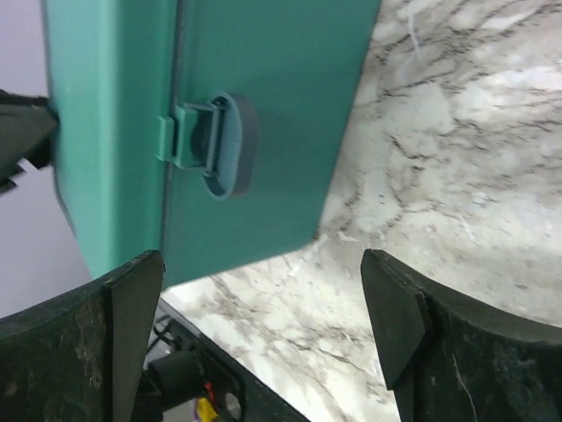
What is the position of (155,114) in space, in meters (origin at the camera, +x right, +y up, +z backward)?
(-0.056, 0.043, -0.169)

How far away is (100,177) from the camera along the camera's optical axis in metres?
0.176

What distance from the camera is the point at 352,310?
0.894 feet

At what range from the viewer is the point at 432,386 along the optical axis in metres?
0.087

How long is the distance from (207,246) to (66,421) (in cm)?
13.6

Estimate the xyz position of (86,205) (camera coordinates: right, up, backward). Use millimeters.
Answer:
(-106, 3, -205)

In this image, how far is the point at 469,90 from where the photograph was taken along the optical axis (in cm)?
18.8

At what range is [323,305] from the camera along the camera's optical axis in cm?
29.5

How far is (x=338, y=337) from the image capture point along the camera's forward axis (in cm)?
28.7

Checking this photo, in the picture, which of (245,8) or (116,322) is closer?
(116,322)

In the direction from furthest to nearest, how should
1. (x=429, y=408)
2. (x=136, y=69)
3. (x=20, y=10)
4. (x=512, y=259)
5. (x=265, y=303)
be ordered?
(x=20, y=10) → (x=265, y=303) → (x=512, y=259) → (x=136, y=69) → (x=429, y=408)

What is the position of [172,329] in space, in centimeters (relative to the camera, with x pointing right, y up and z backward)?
(-16.0, -17.4, -55.2)

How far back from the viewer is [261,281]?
0.360 metres

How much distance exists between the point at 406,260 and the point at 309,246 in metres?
0.087

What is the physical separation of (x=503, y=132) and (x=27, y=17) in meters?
0.649

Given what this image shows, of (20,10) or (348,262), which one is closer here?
(348,262)

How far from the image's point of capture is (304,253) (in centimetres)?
30.6

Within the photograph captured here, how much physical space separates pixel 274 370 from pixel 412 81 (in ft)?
0.932

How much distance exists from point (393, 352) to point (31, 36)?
66.6 cm

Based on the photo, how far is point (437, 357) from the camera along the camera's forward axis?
84 millimetres

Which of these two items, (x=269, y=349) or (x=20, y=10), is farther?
(x=20, y=10)

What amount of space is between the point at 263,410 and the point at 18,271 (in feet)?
1.501

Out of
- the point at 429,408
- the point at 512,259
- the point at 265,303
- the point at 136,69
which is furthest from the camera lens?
the point at 265,303
